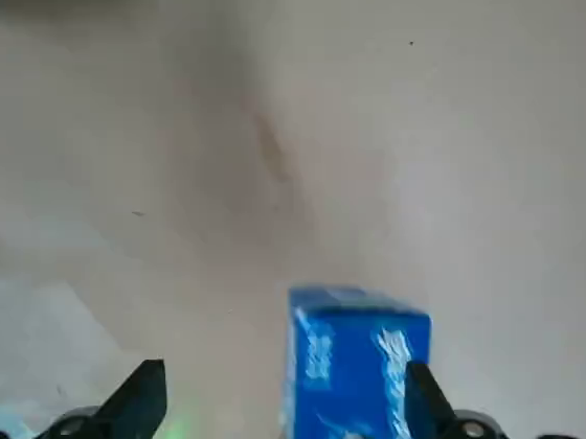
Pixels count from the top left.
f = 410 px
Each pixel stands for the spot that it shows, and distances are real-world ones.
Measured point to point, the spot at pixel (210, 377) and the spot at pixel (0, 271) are 37.2 cm apart.
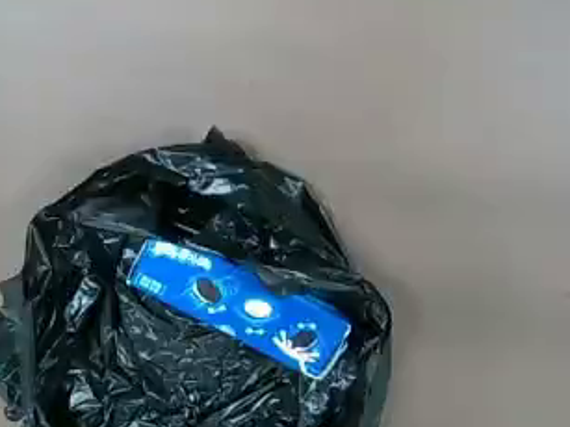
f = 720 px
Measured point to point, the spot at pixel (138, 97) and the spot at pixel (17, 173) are 12.2 cm apart.
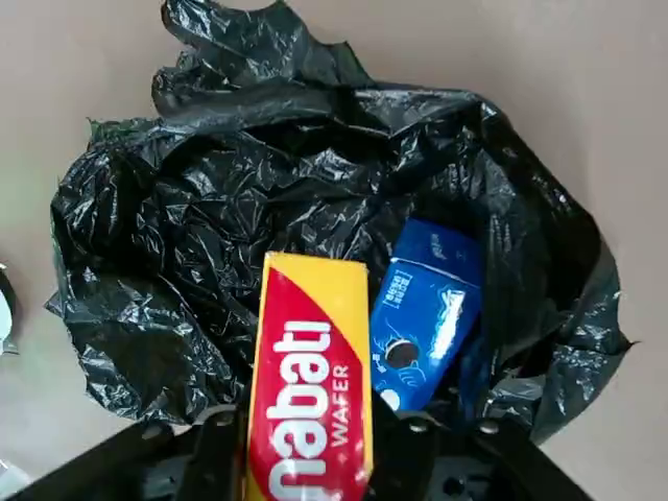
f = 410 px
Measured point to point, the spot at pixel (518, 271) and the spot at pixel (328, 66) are 13.4 cm apart.
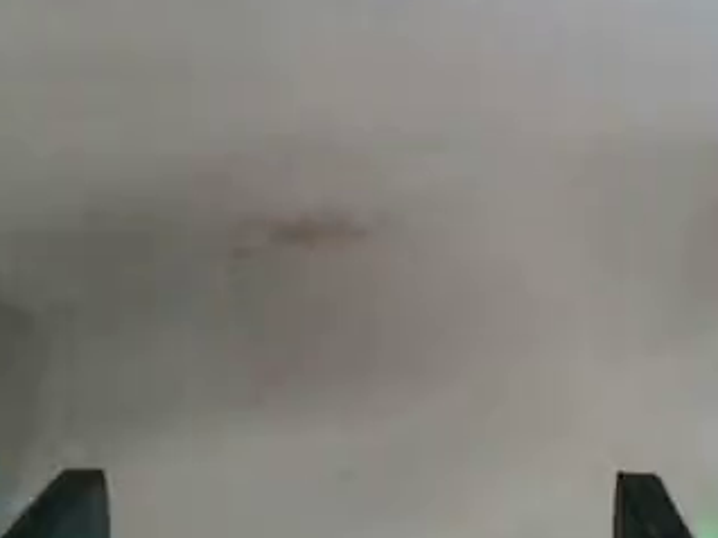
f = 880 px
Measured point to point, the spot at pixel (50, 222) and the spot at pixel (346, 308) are 21.0 cm apart.
